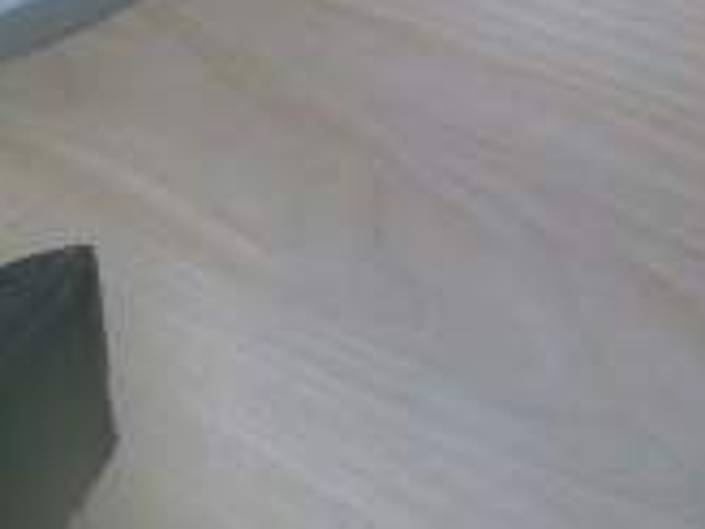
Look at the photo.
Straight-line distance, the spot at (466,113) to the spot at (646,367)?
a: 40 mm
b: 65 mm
b
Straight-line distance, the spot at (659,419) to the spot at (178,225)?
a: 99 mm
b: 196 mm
a
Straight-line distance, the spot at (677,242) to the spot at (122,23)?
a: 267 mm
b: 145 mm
b
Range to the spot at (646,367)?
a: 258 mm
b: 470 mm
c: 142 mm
c
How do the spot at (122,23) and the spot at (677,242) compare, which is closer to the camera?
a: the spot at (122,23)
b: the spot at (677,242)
b
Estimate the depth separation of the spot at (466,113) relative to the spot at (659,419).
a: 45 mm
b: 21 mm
a
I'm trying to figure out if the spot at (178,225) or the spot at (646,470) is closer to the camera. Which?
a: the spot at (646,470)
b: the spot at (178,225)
a
